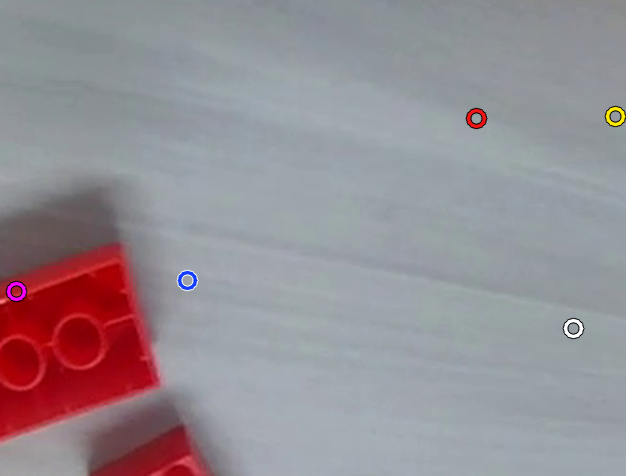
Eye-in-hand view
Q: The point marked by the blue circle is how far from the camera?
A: I'd say 20.5 centimetres.
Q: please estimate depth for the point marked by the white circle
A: That's 23.8 centimetres.
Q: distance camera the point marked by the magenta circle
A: Roughly 17.4 centimetres from the viewpoint.
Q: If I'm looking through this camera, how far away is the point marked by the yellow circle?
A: I'd say 23.1 centimetres.
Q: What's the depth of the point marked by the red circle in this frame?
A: Close to 22.0 centimetres.
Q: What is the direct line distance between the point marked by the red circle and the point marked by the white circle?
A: About 7.2 centimetres.
